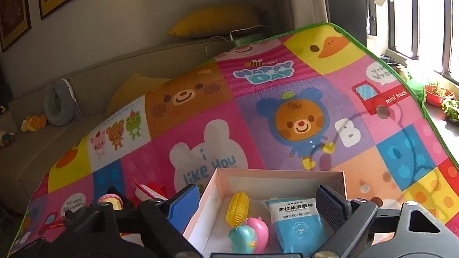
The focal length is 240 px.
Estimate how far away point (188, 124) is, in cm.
44.9
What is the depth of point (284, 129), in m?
0.411
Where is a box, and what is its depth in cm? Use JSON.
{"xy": [279, 175], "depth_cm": 34.3}
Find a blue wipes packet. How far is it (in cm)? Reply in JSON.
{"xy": [299, 224], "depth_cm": 27.9}
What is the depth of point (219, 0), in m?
1.080
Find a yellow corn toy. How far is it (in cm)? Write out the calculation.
Pixel: (238, 208)
Edge pixels: (227, 207), (248, 212)
Apparent size = √((248 - 227)² + (212 - 207)²) = 22 px
True size ≈ 3.2 cm
Distance from the camera = focal length · true size / apparent size = 240 · 3.2 / 22 = 34.9 cm
